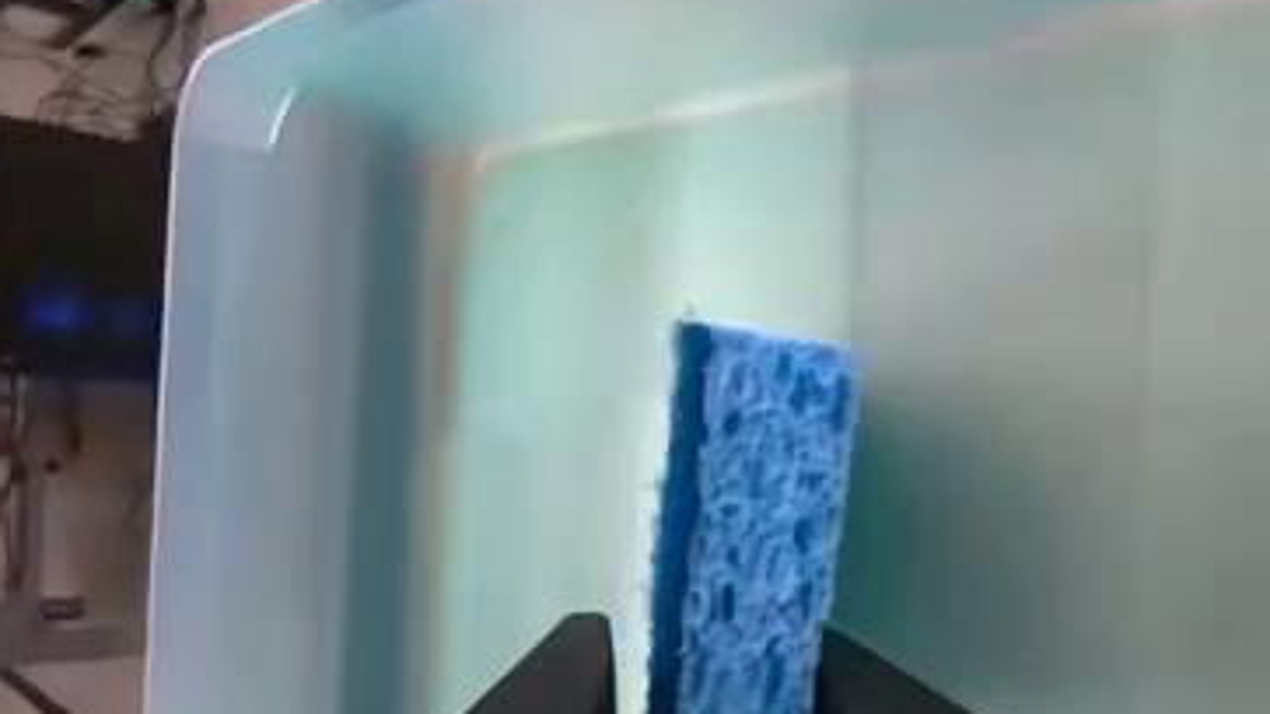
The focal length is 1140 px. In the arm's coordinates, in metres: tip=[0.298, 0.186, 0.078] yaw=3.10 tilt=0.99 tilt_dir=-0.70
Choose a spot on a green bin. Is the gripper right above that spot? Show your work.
Green bin: pixel (320, 362)
Where the gripper would land: (1098, 677)
Error right in the image ≈ -0.159 m
Error up in the image ≈ 0.073 m
Image right, in the arm's axes = (cos(yaw), sin(yaw)) = (cos(3.10), sin(3.10)) = (-0.999, 0.042)
Image up, in the arm's axes = (-sin(yaw), cos(yaw)) = (-0.042, -0.999)
Move = error right · image right + error up · image up = -0.159 · (-0.999, 0.042) + 0.073 · (-0.042, -0.999) = (0.156, -0.080) m
Goal = tip + move = (0.298, 0.186) + (0.156, -0.080) = (0.454, 0.106) m
Length of the move = √(0.156² + (-0.080)²) = 0.175 m
Lined up (within 0.02 m)? 0.175 ≥ 0.02, so no
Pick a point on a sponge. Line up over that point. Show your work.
Sponge: pixel (743, 677)
Where the gripper would land: (1098, 677)
Error right in the image ≈ 0.011 m (measured in the arm's xy plane; from this camera angle, the point appears left of the landing spot)
Error up in the image ≈ -0.001 m
Image right, in the arm's axes = (cos(yaw), sin(yaw)) = (cos(3.10), sin(3.10)) = (-0.999, 0.042)
Image up, in the arm's axes = (-sin(yaw), cos(yaw)) = (-0.042, -0.999)
Move = error right · image right + error up · image up = 0.011 · (-0.999, 0.042) + (-0.001) · (-0.042, -0.999) = (-0.011, 0.001) m
Goal = tip + move = (0.298, 0.186) + (-0.011, 0.001) = (0.287, 0.187) m
Length of the move = √((-0.011)² + 0.001²) = 0.011 m
Lined up to begin with (within 0.02 m)? 0.011 < 0.02, so yes
